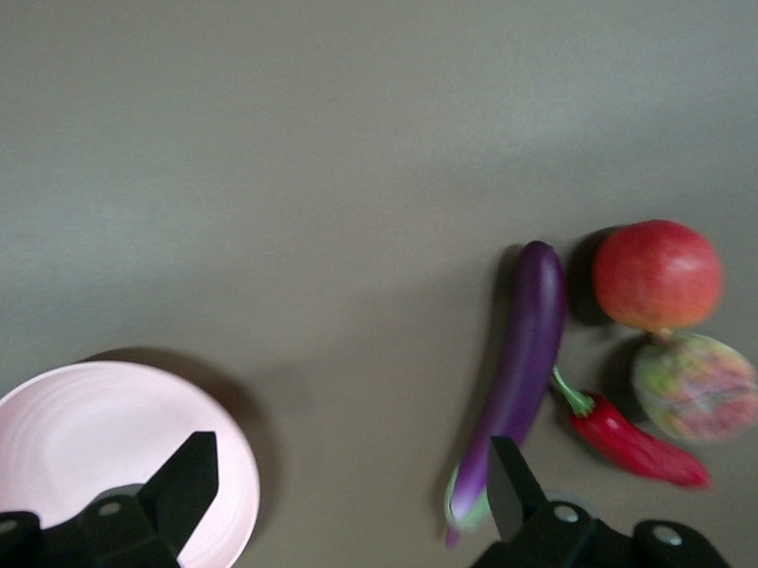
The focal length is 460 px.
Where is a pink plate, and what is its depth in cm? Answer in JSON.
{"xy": [88, 428], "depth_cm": 33.1}
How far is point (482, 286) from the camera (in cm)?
34.4
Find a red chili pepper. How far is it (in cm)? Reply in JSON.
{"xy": [646, 456], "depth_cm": 33.9}
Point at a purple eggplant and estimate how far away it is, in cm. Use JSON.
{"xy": [538, 290], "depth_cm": 30.8}
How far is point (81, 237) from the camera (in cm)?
31.2
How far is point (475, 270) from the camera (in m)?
0.341
